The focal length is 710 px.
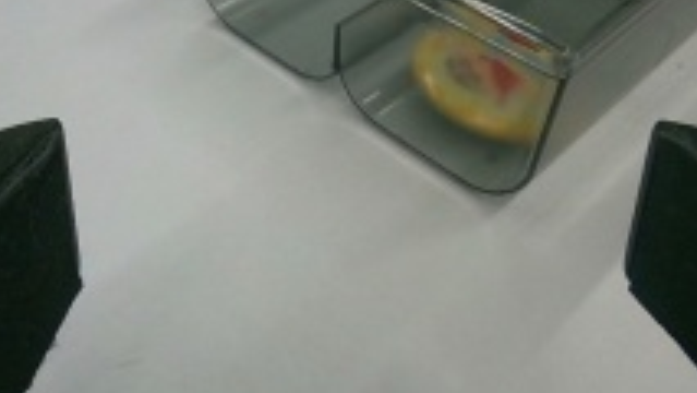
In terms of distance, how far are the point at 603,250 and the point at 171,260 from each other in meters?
0.102

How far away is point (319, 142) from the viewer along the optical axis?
0.193m

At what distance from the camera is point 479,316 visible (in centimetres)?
15.9

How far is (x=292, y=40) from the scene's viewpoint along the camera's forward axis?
201 mm

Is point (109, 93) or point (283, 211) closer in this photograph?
point (283, 211)

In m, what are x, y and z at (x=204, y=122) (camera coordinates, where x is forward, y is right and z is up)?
(0.196, -0.040, 0.021)

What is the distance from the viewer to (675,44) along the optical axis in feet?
0.693

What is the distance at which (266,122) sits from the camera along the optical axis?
197mm

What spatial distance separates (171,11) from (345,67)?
0.245ft

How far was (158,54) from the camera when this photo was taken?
21.6 cm

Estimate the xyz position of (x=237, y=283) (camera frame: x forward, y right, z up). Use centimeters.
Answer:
(16.3, -2.6, -2.0)

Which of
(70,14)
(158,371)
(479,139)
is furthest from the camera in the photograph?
(70,14)

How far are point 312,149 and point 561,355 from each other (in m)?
0.081

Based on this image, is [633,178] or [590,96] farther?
[633,178]

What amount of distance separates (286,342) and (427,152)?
0.208ft

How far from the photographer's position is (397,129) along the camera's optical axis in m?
0.190

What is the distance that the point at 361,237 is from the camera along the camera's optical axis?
6.79 inches

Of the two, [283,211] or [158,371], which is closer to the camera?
[158,371]

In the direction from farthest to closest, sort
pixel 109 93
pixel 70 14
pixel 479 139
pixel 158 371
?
pixel 70 14, pixel 109 93, pixel 479 139, pixel 158 371

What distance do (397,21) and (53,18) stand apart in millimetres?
125

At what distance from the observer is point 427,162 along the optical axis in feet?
0.621

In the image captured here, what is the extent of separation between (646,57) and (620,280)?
0.205ft

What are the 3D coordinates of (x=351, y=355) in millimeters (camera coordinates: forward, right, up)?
(152, 0, -34)
